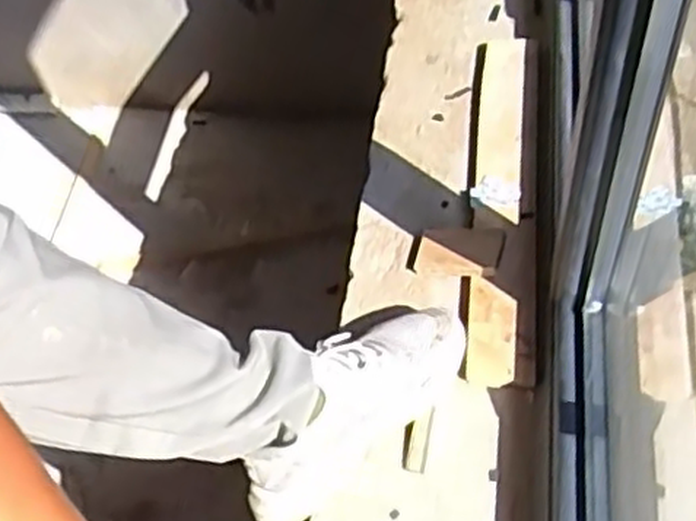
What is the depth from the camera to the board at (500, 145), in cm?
111.2
